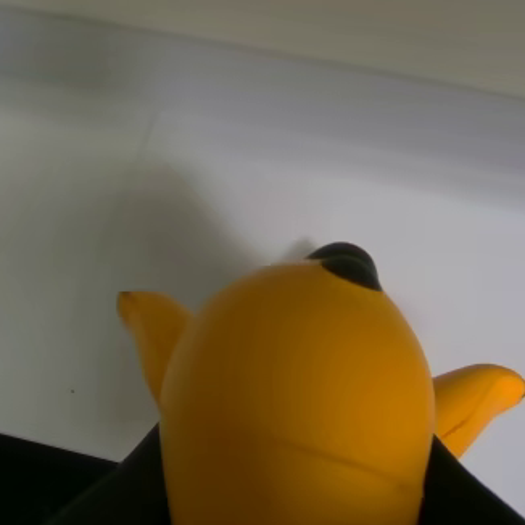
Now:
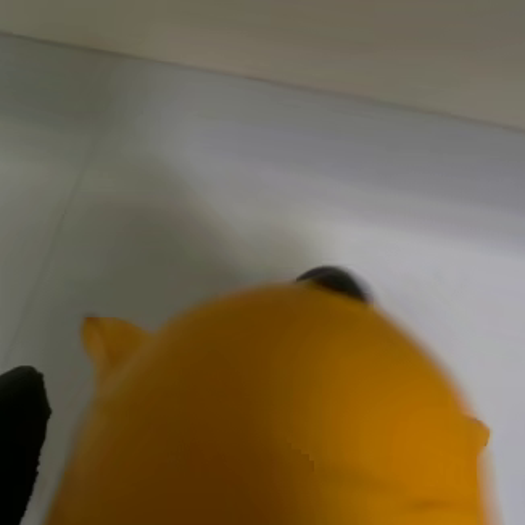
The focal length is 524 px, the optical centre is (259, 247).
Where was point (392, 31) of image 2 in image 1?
[425, 11]
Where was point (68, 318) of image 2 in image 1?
[137, 267]
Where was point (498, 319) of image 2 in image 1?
[520, 271]
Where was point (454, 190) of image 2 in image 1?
[480, 157]
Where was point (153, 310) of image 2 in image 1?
[212, 260]
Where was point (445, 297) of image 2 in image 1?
[472, 251]
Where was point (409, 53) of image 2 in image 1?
[440, 32]
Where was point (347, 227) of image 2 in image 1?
[382, 190]
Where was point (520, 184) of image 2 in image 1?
out of view
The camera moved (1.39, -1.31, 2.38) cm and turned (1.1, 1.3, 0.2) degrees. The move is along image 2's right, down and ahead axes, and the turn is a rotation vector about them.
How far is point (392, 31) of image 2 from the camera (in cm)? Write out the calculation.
In image 1: (425, 11)
Lens distortion: small
Without the rotation = (425, 11) rotated by (-1.1, -1.3, -0.2) degrees = (410, 24)
Disparity in x = 410 - 392 = 18 px
Pixels from centre = 410 - 259 = 151 px
Depth = (focal length × move right - pixels from centre × move ahead) / disparity = (524 × 1.39 - 151 × 2.38) / 18 = (728.36 - 359.38) / 18 = 368.98 / 18 = 20.5 cm
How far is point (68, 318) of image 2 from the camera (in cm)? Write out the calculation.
In image 1: (137, 267)
Lens distortion: small
Without the rotation = (137, 267) rotated by (-1.1, -1.3, -0.2) degrees = (124, 278)
Disparity in x = 124 - 68 = 56 px
Pixels from centre = 124 - 259 = -135 px
Depth = (focal length × move right - pixels from centre × move ahead) / disparity = (524 × 1.39 - (-135) × 2.38) / 56 = (728.36 - (-321.3)) / 56 = 1049.66 / 56 = 18.7 cm
